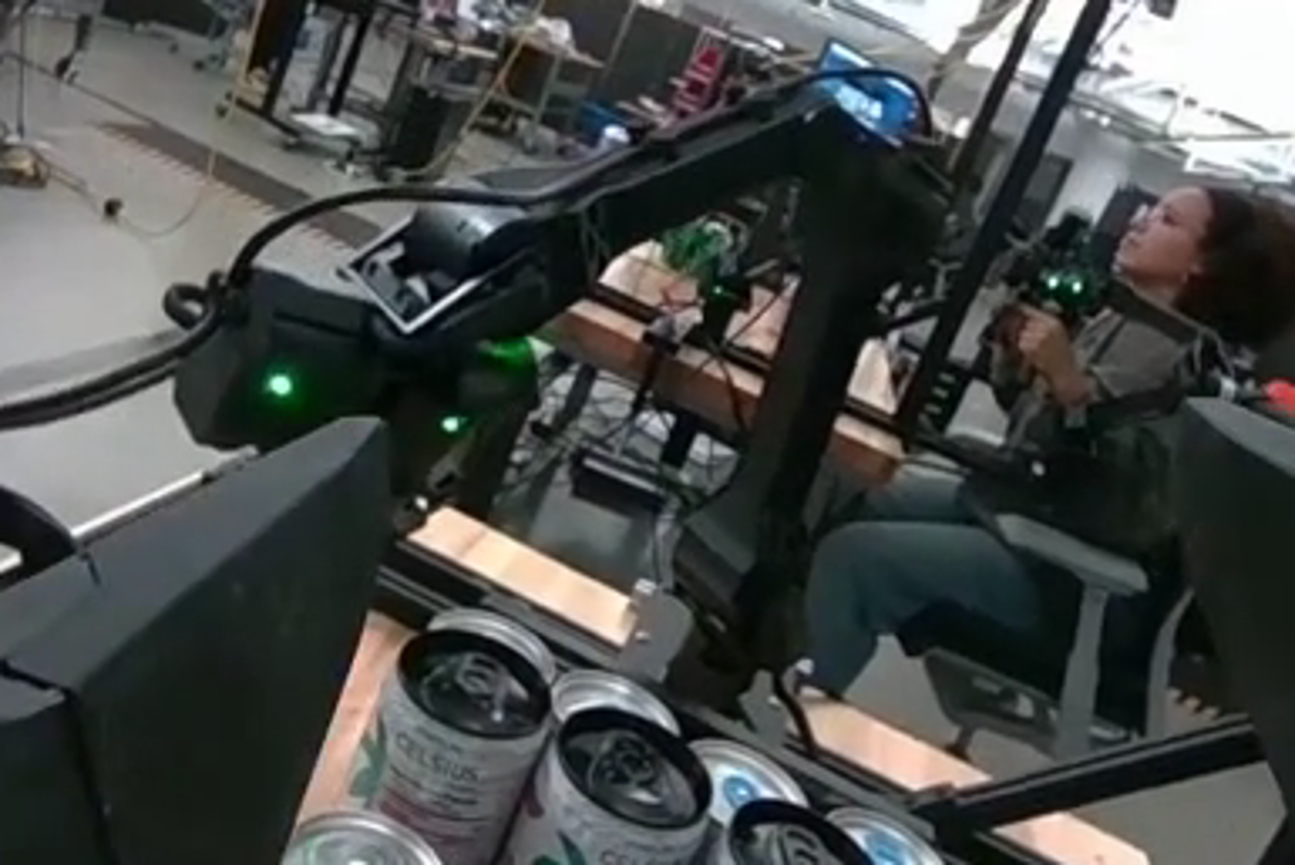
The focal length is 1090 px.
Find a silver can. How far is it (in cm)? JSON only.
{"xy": [452, 745], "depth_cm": 33.9}
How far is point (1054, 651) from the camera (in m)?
1.864
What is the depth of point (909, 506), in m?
2.042
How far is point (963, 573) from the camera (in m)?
1.895
